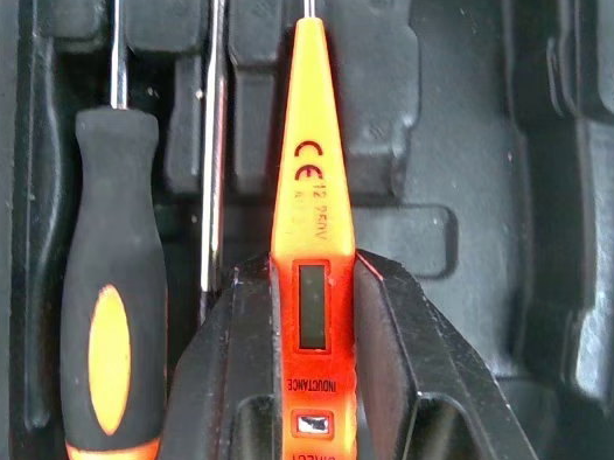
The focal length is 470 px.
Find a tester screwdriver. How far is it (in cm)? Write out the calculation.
Location: (306, 252)
Edges: (270, 265), (354, 264)
Span in pixels = sqrt((354 - 270)^2 + (265 - 264)^2) = 84 px
True span: about 1.7 cm
Depth = focal length * true span / span in pixels = 470 * 1.7 / 84 = 9.5 cm
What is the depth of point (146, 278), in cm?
10.0
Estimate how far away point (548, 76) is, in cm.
10.9
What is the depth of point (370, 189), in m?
0.103
